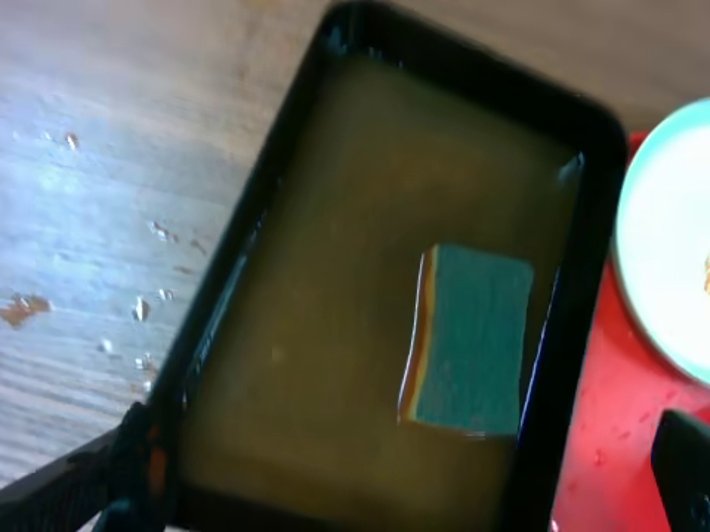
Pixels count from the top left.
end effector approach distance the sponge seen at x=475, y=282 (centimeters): 15.5
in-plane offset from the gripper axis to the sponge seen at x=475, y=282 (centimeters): right 3.2 and down 4.8
